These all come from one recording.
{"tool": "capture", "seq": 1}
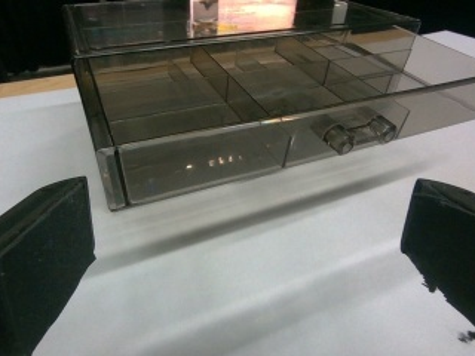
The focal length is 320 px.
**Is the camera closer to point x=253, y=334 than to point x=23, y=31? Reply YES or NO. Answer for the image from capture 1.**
YES

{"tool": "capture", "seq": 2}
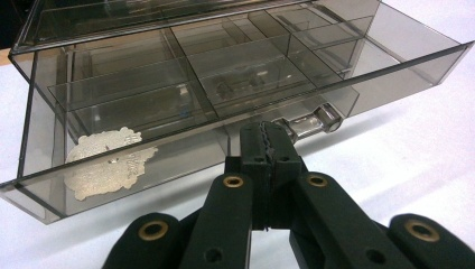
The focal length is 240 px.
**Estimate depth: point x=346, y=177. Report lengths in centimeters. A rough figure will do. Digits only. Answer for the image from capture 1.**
26

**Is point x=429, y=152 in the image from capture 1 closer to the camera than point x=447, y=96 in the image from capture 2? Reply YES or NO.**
NO

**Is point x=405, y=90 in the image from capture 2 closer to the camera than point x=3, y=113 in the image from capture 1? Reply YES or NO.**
YES

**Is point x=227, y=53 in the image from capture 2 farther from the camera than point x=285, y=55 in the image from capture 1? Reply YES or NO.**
NO

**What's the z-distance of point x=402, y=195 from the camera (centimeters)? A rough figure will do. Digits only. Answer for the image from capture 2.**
18

